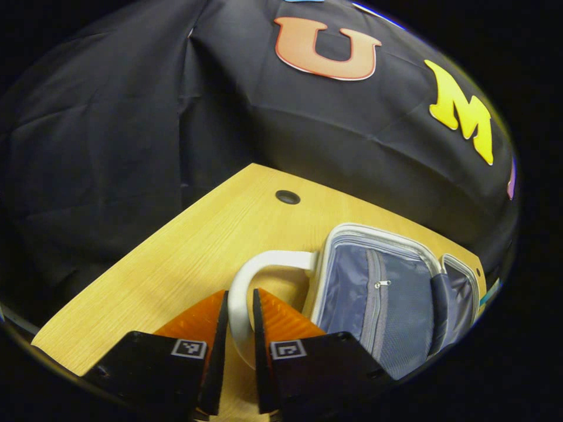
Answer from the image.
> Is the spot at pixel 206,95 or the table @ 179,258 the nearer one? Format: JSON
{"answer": "table @ 179,258"}
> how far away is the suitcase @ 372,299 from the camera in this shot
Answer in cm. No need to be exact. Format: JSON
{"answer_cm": 16}
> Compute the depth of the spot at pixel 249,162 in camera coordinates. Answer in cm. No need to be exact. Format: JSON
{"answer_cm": 49}
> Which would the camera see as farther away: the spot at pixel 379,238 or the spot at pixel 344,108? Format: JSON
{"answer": "spot at pixel 344,108"}
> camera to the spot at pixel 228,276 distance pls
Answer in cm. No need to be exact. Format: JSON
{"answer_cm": 18}
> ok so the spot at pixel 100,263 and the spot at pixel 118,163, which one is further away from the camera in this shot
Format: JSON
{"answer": "spot at pixel 100,263"}
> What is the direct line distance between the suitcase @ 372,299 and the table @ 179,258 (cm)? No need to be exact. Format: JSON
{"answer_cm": 21}
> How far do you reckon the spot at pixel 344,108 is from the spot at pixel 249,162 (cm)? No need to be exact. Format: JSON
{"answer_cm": 30}
